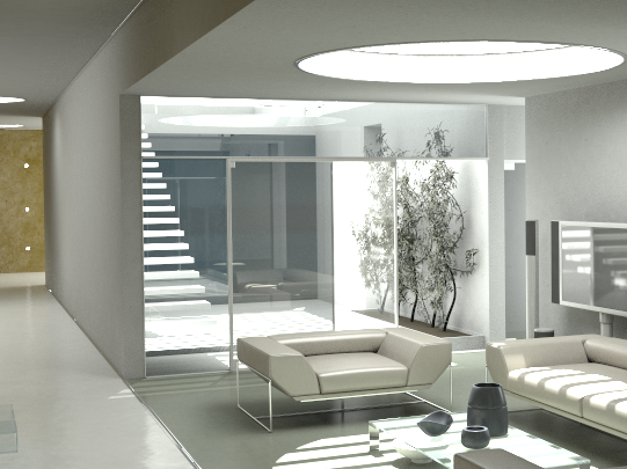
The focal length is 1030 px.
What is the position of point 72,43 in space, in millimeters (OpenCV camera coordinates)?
(-2437, -1947, 10703)

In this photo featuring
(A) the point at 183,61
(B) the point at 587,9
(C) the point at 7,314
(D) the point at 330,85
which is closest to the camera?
(B) the point at 587,9

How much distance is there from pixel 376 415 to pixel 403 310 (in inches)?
215

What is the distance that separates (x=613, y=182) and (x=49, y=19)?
516 cm

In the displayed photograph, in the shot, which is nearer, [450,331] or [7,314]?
[450,331]

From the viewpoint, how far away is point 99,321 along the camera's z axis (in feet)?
39.2

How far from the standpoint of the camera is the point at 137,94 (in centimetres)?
988

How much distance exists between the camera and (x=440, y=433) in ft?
21.1

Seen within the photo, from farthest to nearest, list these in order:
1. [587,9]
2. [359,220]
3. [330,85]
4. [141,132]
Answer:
[359,220]
[141,132]
[330,85]
[587,9]

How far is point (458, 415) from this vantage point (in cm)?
707

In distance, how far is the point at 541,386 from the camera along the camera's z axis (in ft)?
23.3

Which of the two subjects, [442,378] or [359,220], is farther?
[359,220]

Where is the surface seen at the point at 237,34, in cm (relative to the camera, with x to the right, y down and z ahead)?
(-45, -119, 617)

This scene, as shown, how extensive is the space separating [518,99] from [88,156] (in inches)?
208

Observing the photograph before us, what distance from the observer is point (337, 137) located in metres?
10.6

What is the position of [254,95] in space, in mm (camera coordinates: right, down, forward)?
(-565, -1346, 10019)

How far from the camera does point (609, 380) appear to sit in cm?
698

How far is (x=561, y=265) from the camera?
928 cm

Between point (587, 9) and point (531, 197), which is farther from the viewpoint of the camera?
point (531, 197)

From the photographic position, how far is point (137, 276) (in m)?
10.0

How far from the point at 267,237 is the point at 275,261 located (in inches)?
9.7

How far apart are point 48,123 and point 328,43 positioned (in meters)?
13.6

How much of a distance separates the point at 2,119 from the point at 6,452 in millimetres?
15920
